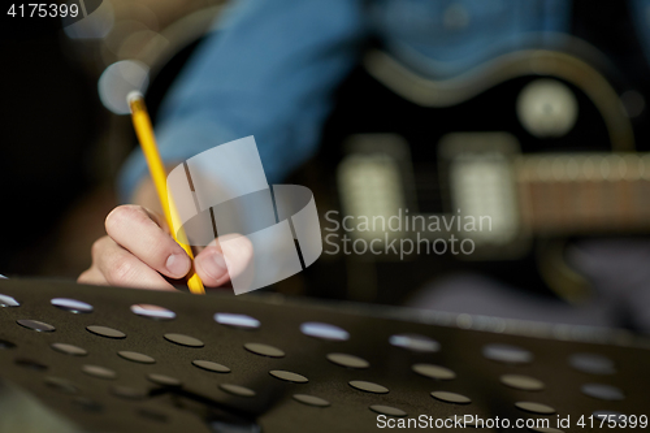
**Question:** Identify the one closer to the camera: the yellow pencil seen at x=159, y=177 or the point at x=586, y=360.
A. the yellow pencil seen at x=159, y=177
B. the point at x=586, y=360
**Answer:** B

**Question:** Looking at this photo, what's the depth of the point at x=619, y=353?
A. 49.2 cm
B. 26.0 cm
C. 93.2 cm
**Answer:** B

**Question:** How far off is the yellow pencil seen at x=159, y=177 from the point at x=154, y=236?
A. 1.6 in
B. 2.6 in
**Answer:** A

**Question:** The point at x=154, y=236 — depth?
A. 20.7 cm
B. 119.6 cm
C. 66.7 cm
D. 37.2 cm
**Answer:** D

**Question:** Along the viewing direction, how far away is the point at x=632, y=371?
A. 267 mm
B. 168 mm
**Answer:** A

